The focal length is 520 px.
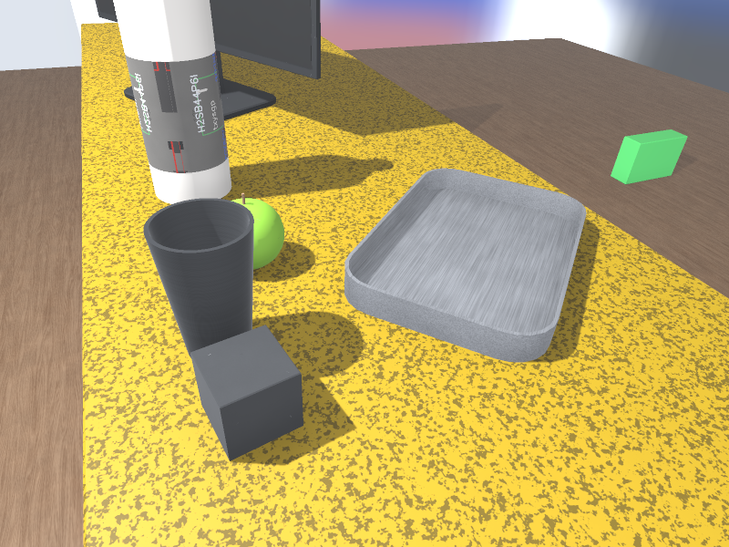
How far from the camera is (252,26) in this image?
0.72 meters

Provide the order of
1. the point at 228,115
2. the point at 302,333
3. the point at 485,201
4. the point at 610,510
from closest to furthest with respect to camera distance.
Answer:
the point at 610,510
the point at 302,333
the point at 485,201
the point at 228,115

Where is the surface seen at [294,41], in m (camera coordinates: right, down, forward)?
(-0.093, -0.309, 0.687)

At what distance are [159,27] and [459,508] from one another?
47.0 cm

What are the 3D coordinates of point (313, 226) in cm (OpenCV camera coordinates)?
(-5.6, -5.1, 55.8)

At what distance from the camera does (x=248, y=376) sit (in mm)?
313

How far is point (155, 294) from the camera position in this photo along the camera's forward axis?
454 mm

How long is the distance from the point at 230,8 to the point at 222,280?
22.03 inches

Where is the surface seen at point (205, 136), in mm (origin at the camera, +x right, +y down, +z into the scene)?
(-169, -146, 548)

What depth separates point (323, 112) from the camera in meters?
0.85

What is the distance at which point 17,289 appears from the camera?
1860mm

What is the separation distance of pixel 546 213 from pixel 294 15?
0.41 meters

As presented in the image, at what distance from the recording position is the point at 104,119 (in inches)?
30.77

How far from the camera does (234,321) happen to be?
367mm

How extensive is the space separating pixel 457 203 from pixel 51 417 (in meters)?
1.36

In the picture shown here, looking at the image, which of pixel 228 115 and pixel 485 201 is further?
pixel 228 115

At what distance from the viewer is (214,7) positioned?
2.469 ft

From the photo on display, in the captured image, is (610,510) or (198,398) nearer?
(610,510)

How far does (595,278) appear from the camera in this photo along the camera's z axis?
19.77 inches

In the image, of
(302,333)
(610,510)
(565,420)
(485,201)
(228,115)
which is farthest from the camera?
(228,115)

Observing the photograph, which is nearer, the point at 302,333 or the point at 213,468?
the point at 213,468

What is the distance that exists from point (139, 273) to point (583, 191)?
8.647 feet

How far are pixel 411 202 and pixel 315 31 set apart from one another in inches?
10.47
